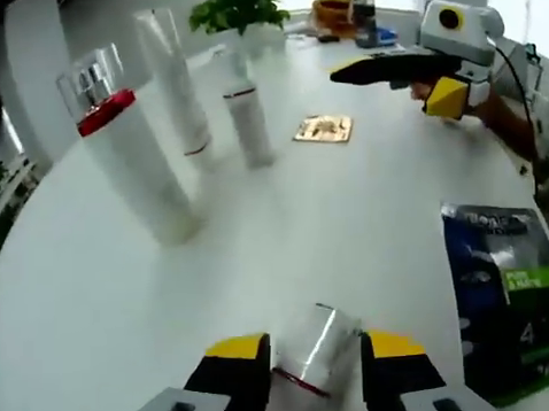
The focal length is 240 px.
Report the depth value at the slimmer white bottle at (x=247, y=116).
21.0 cm

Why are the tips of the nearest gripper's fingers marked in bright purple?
The markings on the nearest gripper's fingers are yellow, not purple.

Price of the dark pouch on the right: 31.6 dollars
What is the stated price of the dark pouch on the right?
31.6 dollars

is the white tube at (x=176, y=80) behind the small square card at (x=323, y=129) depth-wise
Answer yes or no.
no

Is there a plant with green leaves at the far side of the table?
Yes, there is.

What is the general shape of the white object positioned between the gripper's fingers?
Roughly cylindrical

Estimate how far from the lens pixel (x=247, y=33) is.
68.1 cm

